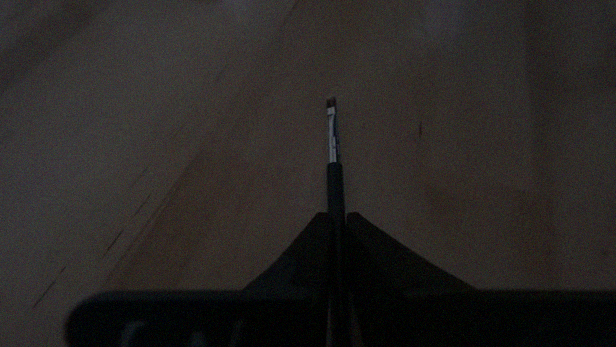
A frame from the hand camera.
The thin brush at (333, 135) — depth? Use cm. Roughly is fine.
9

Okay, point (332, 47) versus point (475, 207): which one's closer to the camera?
point (475, 207)

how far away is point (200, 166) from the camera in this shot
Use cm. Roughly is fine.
9

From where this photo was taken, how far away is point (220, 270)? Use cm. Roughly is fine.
7

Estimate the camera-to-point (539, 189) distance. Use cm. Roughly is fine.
8

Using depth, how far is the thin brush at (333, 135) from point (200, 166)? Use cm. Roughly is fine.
4

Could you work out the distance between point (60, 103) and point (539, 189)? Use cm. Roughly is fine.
14

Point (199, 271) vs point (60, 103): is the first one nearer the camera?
yes

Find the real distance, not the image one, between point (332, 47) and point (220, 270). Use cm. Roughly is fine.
8

